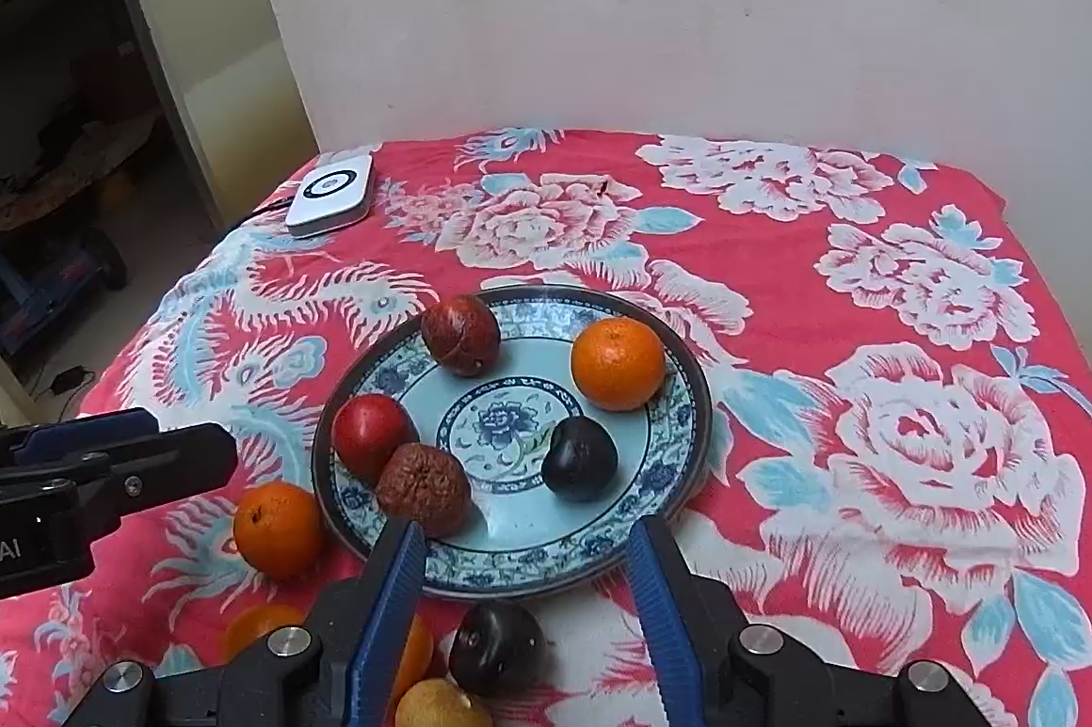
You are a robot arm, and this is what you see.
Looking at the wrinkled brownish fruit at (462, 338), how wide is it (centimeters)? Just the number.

3.0

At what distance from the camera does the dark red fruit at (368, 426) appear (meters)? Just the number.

0.193

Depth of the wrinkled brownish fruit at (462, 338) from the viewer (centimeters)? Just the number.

22.6

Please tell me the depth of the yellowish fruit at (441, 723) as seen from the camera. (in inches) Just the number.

5.0

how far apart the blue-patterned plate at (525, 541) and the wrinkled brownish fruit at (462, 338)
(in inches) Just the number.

3.3

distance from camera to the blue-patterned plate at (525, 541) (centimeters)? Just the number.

18.4

